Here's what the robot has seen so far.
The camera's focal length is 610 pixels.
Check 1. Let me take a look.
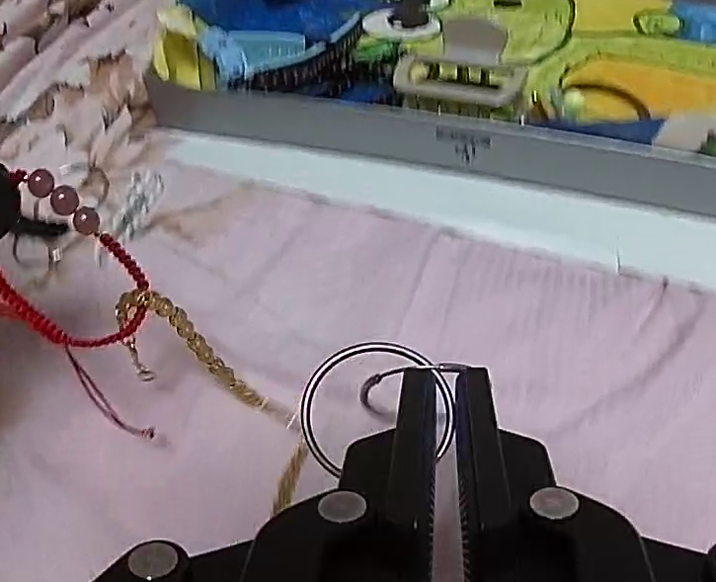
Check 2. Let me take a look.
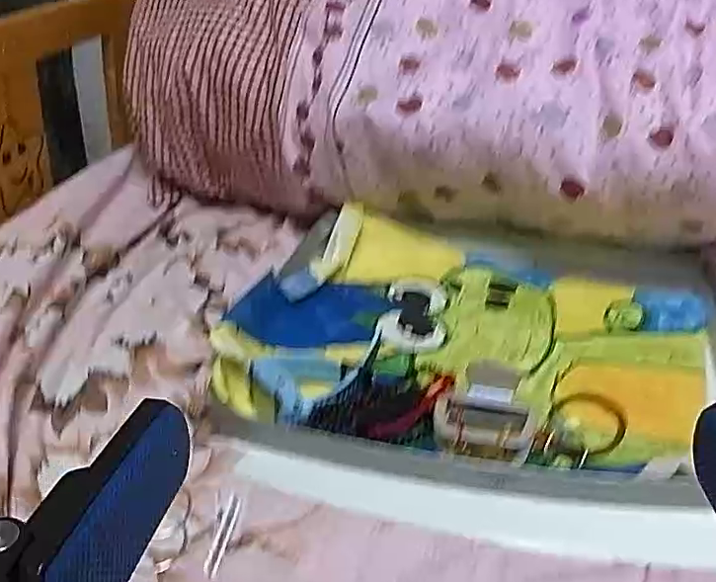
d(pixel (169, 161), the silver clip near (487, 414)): 16 inches
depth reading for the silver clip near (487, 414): 14 inches
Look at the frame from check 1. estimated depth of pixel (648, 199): 9 inches
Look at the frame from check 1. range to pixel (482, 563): 3 inches
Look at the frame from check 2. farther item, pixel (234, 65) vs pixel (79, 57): pixel (79, 57)
